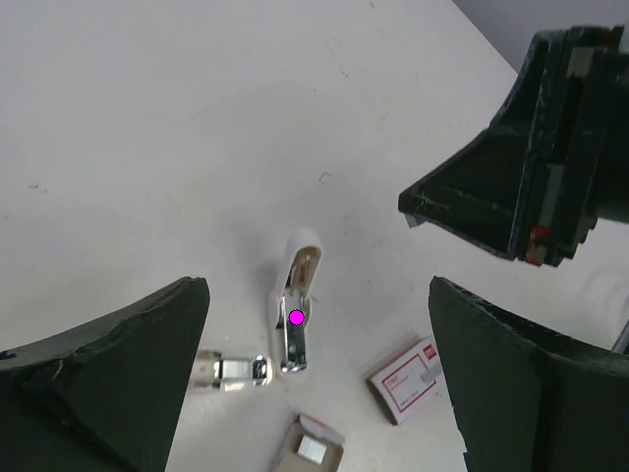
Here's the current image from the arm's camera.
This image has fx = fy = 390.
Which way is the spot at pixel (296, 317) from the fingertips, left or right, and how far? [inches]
Left: 0.6 in
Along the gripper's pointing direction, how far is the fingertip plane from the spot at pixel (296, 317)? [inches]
2.1 in
